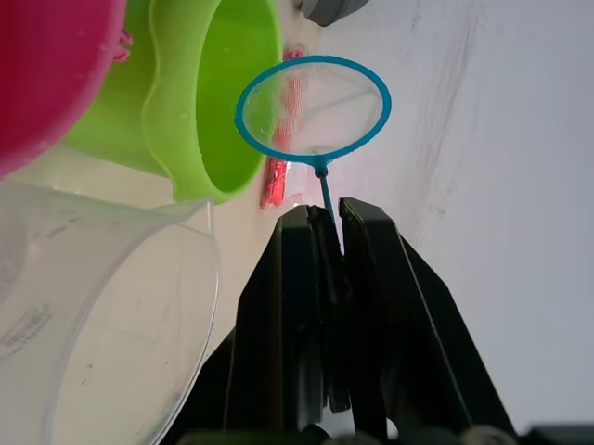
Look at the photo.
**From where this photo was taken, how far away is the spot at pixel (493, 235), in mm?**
644 mm

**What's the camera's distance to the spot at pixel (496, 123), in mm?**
617 mm

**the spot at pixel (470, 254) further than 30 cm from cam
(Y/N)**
Y

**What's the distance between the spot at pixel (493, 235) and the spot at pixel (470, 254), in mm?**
52 mm

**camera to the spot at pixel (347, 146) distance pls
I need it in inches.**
6.7 in

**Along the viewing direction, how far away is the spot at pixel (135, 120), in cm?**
14.8 cm

